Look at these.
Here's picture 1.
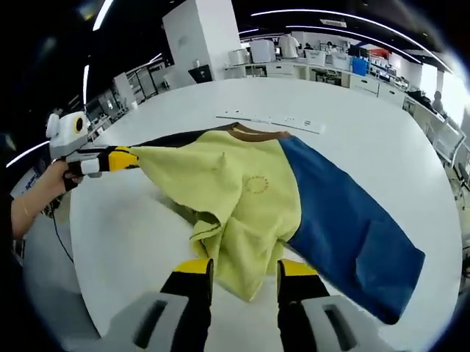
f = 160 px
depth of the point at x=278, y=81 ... 25.4 inches
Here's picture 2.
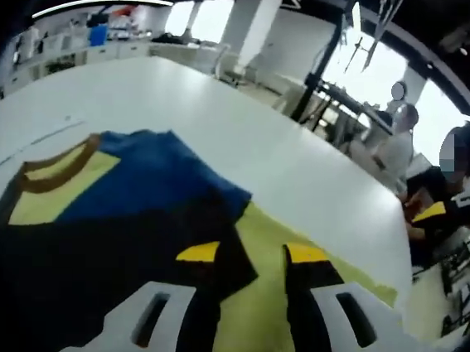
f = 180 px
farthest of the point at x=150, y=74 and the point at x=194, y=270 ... the point at x=150, y=74
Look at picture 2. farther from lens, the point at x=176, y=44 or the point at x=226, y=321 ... the point at x=176, y=44
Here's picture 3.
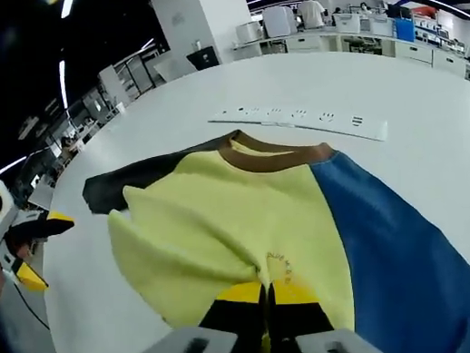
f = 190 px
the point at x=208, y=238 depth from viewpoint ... 5.8 inches
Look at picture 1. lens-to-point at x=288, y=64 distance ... 59.6 inches
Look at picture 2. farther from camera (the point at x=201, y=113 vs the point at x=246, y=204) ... the point at x=201, y=113
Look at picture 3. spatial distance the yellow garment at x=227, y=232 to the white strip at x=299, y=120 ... 7.2 inches
